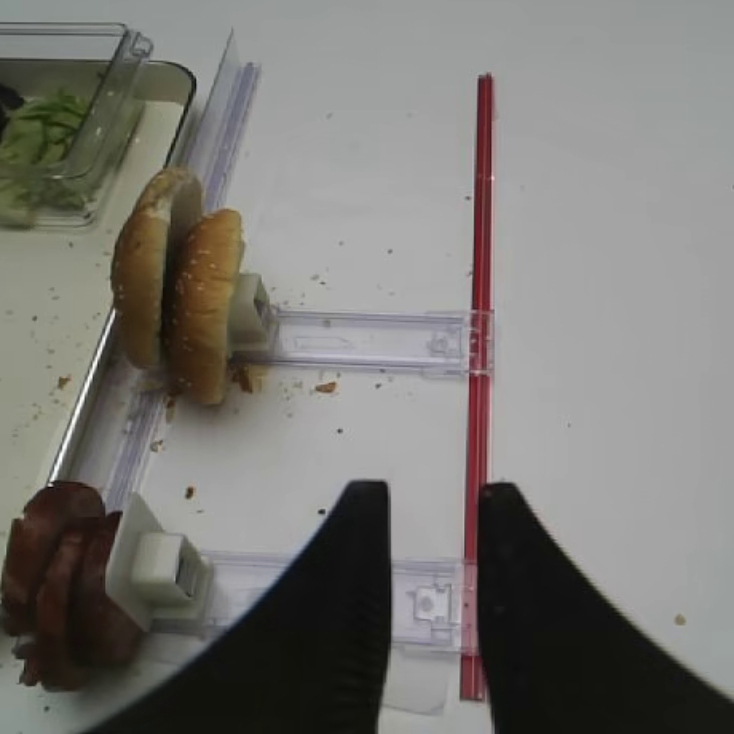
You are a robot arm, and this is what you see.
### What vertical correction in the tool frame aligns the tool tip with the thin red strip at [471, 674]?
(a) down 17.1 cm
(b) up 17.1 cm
(a)

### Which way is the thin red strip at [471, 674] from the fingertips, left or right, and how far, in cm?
Right 1.6 cm.

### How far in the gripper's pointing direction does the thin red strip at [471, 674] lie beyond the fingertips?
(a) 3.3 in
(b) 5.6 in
(b)

